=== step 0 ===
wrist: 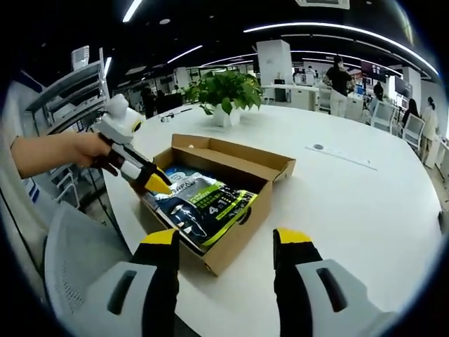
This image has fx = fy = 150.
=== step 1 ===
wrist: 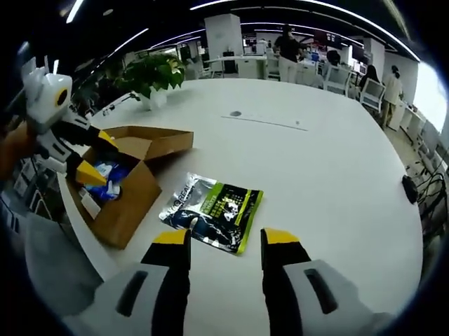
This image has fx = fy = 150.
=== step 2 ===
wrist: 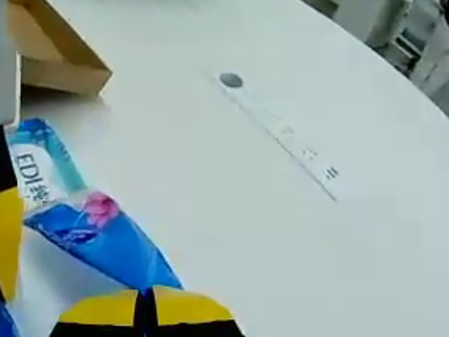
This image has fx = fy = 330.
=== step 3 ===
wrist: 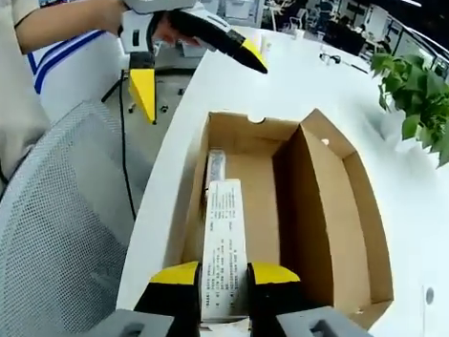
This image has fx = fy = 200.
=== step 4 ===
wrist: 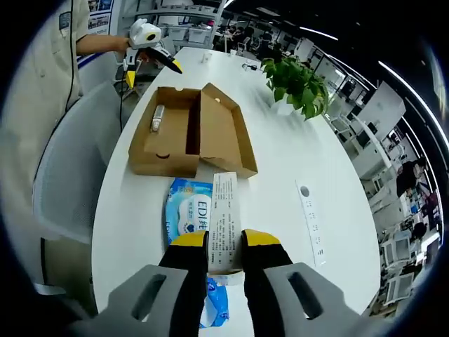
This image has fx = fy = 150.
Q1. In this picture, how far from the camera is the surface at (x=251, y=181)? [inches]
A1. 15.9

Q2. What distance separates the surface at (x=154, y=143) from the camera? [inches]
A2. 15.1

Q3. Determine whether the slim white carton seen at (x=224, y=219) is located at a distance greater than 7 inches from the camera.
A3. no

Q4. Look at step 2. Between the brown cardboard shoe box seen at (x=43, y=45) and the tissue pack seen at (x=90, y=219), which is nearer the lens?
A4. tissue pack

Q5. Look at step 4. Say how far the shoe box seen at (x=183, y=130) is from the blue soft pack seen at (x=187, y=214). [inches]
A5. 10.9

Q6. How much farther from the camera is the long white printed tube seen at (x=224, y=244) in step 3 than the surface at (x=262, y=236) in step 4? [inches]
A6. 1.3

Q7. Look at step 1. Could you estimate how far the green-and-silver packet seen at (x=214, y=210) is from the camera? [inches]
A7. 9.6

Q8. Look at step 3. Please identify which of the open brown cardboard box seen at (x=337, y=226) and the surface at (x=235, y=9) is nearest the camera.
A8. open brown cardboard box seen at (x=337, y=226)

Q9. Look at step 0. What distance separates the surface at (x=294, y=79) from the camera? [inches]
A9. 175.4

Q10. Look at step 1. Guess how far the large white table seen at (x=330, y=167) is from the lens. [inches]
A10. 11.1

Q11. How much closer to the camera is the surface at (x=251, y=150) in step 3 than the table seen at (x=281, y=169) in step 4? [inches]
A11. 3.9

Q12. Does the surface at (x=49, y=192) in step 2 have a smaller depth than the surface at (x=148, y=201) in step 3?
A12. yes

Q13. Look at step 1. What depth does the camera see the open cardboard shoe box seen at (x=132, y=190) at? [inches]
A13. 8.4

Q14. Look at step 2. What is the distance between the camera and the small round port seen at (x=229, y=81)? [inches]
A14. 20.3

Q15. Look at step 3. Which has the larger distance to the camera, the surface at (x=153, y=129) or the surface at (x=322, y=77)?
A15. surface at (x=153, y=129)

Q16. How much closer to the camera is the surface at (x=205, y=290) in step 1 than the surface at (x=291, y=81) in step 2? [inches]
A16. 16.7

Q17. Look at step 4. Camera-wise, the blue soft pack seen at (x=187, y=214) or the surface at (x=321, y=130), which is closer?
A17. blue soft pack seen at (x=187, y=214)

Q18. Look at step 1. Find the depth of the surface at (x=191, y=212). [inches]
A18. 9.7

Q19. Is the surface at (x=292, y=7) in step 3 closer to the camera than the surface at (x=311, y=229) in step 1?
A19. no

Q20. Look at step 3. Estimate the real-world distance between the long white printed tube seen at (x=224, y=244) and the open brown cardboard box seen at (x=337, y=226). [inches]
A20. 6.8

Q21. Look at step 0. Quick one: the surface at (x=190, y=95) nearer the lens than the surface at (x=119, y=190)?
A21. no

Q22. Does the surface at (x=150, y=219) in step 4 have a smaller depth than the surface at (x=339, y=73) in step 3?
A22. yes

